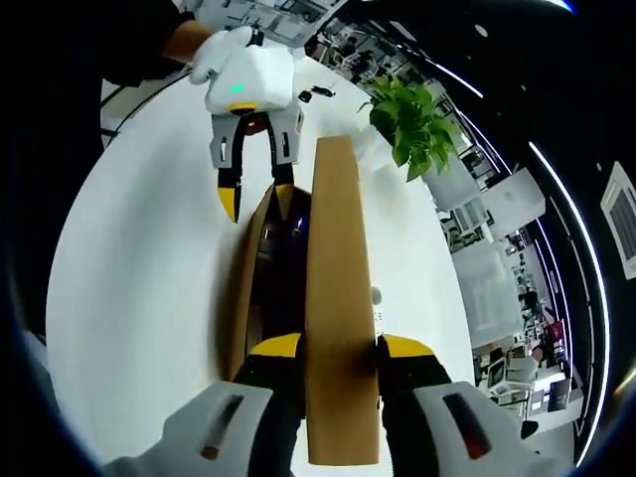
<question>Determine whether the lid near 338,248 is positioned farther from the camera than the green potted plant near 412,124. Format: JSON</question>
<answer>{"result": false}</answer>
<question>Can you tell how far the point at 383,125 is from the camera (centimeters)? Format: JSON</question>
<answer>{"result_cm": 52.6}</answer>
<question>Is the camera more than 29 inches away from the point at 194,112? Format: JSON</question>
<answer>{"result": false}</answer>
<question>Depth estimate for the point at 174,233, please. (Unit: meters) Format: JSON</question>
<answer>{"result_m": 0.237}</answer>
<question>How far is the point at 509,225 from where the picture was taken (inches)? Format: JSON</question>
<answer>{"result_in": 140.2}</answer>
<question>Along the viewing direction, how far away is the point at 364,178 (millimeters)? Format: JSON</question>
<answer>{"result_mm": 629}</answer>
